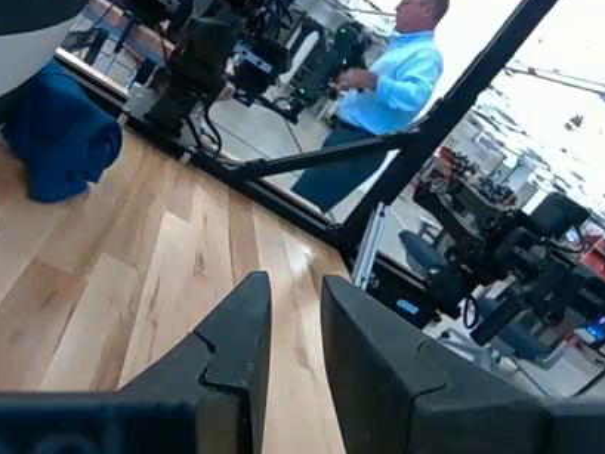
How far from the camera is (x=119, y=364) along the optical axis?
308mm

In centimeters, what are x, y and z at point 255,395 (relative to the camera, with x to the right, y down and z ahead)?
(-0.7, 2.5, 7.1)

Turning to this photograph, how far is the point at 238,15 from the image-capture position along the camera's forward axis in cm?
53.8

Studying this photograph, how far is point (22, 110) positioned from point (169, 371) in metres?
0.460

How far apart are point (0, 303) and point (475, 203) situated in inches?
36.37

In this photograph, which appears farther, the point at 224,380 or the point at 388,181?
the point at 388,181

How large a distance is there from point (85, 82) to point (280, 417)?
598 mm

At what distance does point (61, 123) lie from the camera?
1.400 ft

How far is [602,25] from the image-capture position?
3921 mm

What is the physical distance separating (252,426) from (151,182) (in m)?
0.531

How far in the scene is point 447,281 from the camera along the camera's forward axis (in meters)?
1.029

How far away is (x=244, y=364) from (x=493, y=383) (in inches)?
1.28

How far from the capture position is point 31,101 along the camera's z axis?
0.427 metres

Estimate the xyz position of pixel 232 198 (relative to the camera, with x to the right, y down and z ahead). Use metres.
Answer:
(-0.103, -0.041, 0.694)

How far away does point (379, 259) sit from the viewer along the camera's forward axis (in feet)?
3.175

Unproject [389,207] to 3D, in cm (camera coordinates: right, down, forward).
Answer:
(14.9, -3.4, 85.2)

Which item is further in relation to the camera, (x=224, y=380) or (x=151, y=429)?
(x=224, y=380)

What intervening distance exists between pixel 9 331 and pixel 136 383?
26.5 cm

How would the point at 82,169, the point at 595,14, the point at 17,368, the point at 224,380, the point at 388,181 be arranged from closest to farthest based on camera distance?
the point at 224,380
the point at 17,368
the point at 82,169
the point at 388,181
the point at 595,14

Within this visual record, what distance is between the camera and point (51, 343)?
0.285m

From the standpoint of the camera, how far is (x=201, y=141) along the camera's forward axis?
742 mm

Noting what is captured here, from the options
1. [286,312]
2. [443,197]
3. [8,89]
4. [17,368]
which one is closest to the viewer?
[17,368]

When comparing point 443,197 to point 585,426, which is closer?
point 585,426
